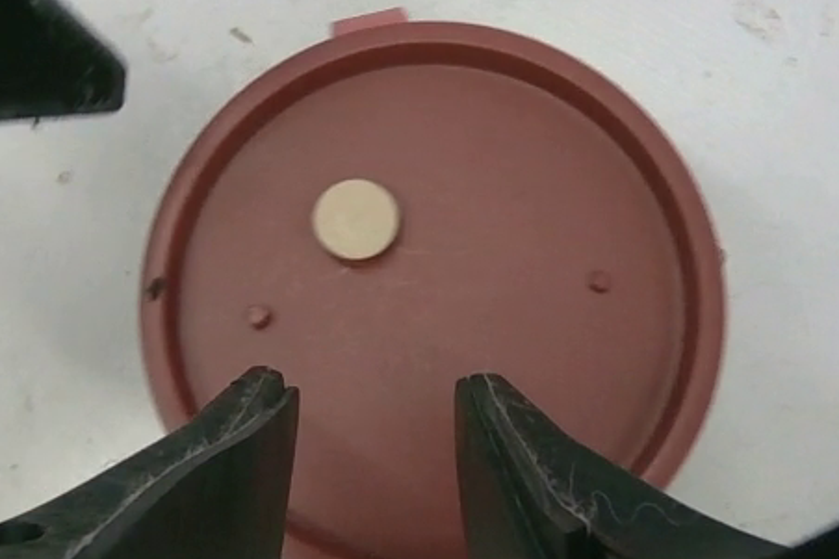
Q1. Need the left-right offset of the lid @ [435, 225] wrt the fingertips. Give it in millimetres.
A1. 15 mm right

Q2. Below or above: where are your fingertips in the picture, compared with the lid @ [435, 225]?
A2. below

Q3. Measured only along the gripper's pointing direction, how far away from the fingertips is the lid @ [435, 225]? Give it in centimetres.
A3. 6.4 cm

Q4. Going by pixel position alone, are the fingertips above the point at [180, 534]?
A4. yes

